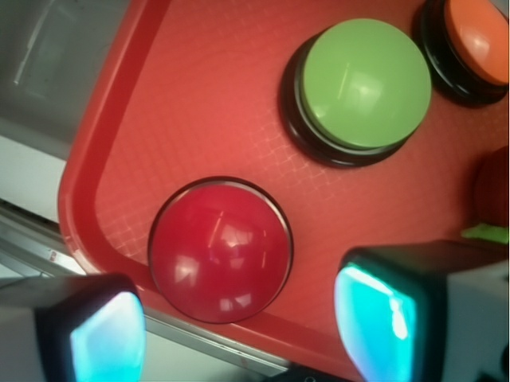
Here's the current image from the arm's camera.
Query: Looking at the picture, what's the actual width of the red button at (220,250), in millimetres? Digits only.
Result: 74
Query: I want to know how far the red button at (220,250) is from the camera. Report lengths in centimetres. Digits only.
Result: 12.9
